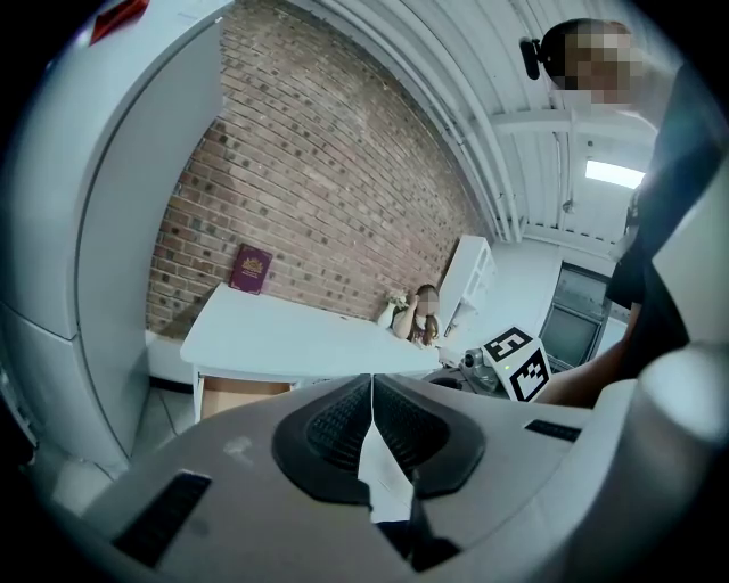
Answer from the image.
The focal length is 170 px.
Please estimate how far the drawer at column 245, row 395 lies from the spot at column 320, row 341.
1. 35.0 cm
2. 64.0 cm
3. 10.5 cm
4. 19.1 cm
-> 1.
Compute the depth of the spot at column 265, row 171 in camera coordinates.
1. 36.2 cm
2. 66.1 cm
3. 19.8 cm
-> 2.
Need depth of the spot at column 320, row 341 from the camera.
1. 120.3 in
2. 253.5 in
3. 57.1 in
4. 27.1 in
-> 4.
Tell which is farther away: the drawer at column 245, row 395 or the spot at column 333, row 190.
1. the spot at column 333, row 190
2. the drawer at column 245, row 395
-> 1.
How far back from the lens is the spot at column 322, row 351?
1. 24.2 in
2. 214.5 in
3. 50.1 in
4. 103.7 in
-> 1.
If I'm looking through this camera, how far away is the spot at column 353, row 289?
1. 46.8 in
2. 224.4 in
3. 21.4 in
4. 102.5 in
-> 1.
